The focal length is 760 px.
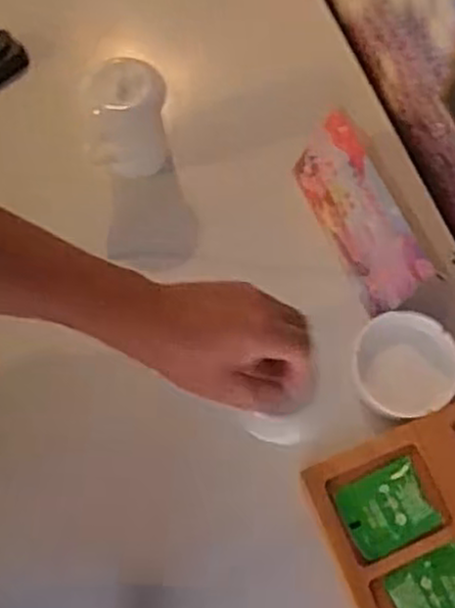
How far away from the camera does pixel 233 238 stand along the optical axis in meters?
0.83

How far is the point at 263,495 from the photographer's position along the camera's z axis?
68.1 centimetres

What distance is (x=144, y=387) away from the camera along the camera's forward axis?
0.73 metres

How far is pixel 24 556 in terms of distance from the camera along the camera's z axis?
68.2 centimetres

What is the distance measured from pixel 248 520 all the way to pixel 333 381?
0.476 feet

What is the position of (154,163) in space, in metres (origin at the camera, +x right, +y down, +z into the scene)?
(-0.074, -0.146, 0.796)

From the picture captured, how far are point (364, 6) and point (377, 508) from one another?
55.0 centimetres

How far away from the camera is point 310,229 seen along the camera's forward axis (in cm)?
80.2

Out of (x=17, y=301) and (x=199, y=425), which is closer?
(x=17, y=301)

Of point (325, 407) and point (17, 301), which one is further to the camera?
point (325, 407)

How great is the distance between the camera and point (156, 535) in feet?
2.26

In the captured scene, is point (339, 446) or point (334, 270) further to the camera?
point (334, 270)

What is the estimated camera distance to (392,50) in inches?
31.73

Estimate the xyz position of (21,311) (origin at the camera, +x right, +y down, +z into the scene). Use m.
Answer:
(-0.138, 0.005, 0.535)

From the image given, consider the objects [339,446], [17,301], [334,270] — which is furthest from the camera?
[334,270]

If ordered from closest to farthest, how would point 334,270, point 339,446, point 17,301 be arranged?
point 17,301 < point 339,446 < point 334,270

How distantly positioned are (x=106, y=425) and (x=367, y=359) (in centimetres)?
25.0

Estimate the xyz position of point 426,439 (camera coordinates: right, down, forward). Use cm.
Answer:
(18.0, 12.2, 66.9)

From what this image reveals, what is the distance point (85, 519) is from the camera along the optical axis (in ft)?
2.28

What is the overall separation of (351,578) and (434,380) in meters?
0.19

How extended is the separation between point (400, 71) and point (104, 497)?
0.53m

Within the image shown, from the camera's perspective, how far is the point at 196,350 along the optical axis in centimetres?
53.1

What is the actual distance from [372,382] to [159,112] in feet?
1.09
